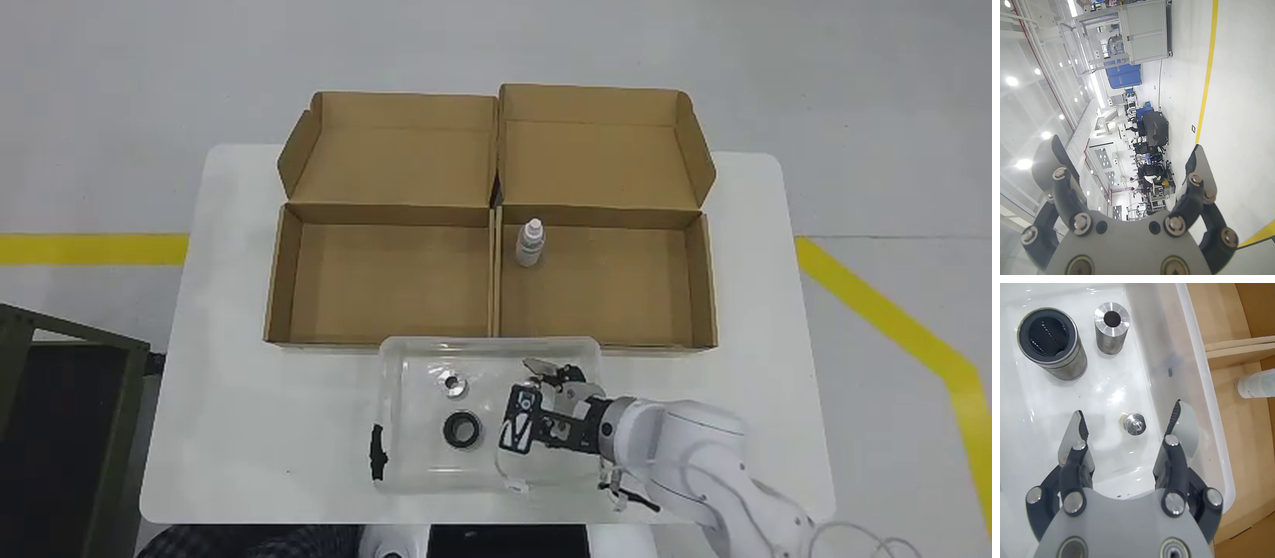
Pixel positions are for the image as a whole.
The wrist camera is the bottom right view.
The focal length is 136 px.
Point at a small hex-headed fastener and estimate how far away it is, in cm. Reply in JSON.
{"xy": [1134, 427], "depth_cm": 14.7}
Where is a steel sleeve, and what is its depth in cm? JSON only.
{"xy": [1111, 332], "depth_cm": 14.3}
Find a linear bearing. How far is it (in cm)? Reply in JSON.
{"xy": [1051, 348], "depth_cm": 15.8}
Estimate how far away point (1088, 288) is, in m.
0.184
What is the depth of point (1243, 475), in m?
0.227
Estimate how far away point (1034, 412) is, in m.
0.179
